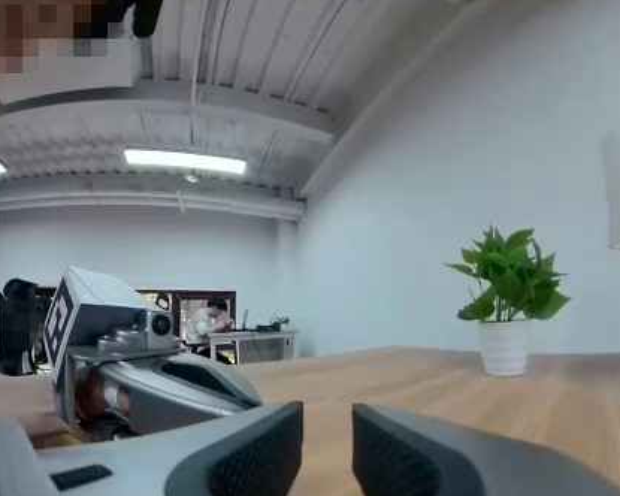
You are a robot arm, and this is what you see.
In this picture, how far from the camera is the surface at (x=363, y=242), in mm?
1819 millimetres
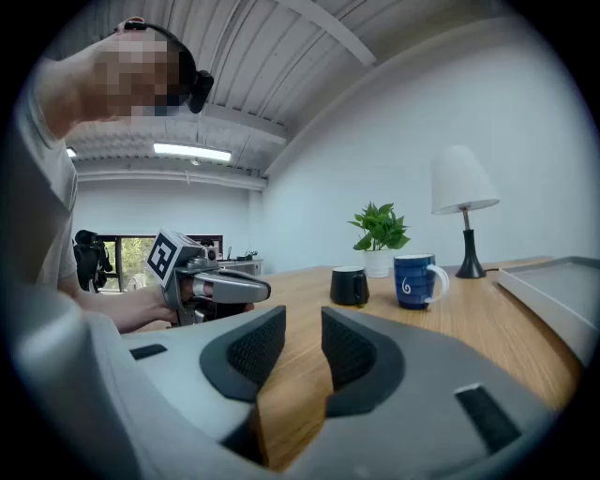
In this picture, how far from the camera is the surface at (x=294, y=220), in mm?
2059 millimetres
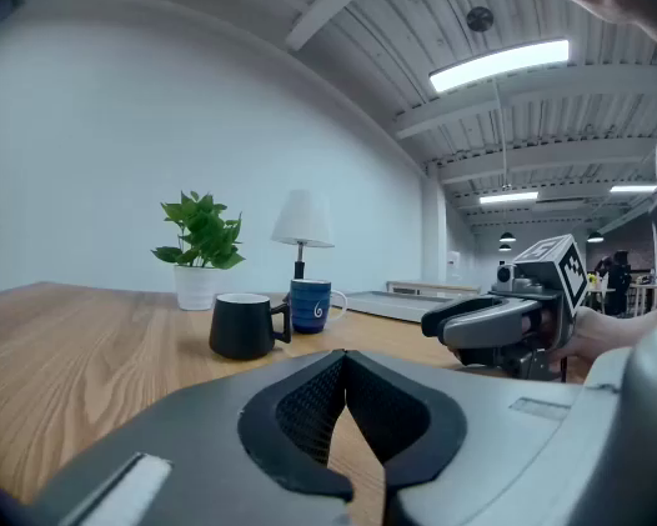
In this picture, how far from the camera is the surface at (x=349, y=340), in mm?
311 millimetres
